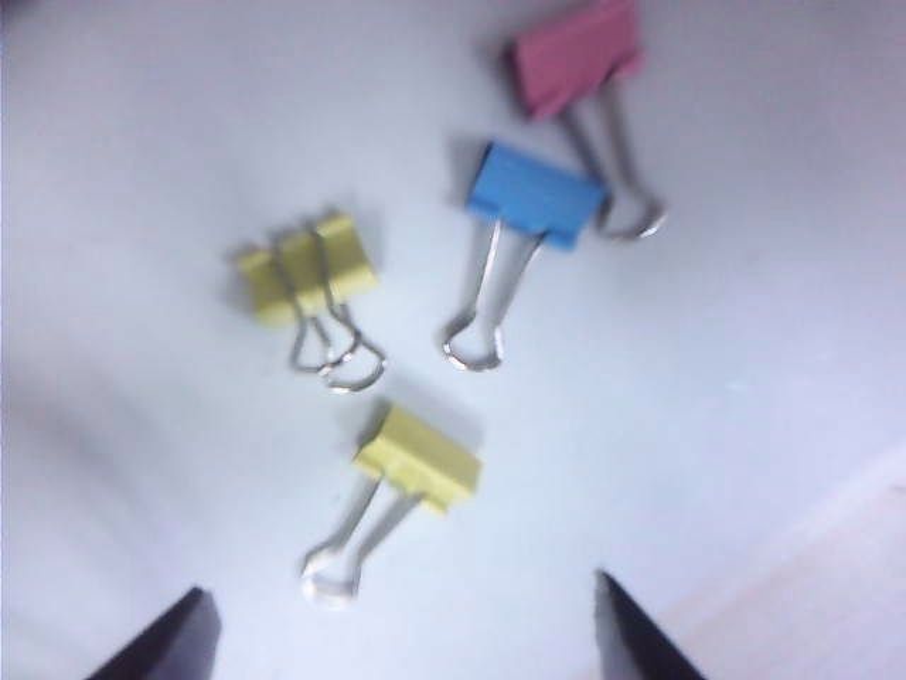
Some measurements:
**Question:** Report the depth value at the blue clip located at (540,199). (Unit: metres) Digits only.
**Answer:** 0.132

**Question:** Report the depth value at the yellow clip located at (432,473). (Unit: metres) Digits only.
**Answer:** 0.148

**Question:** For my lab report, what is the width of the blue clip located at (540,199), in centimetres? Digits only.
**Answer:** 1.5

